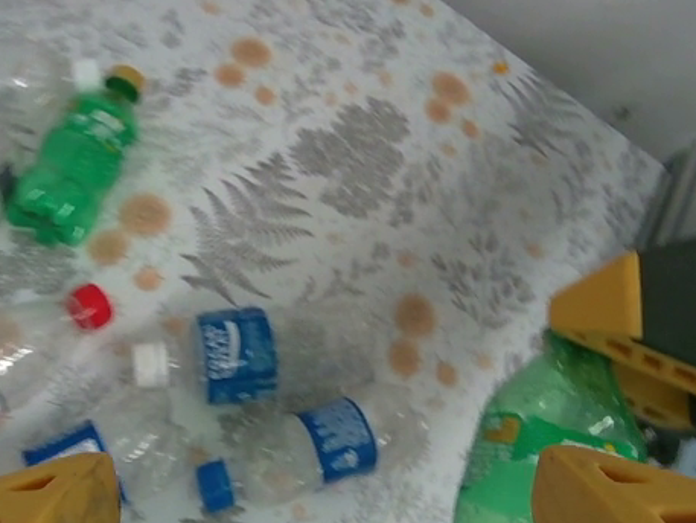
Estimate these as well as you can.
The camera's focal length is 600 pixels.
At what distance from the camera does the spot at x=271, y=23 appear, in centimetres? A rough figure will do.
62 centimetres
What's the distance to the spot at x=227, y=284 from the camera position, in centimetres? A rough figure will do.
47 centimetres
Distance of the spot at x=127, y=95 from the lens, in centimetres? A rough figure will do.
47 centimetres
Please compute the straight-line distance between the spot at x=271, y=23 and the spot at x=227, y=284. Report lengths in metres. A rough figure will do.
0.30 metres
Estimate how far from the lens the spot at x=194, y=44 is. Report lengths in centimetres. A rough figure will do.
57 centimetres
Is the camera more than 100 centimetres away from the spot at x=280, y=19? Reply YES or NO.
NO
